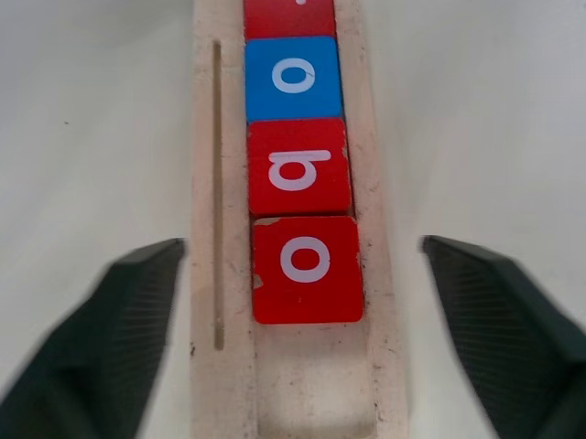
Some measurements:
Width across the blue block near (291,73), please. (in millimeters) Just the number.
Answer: 30
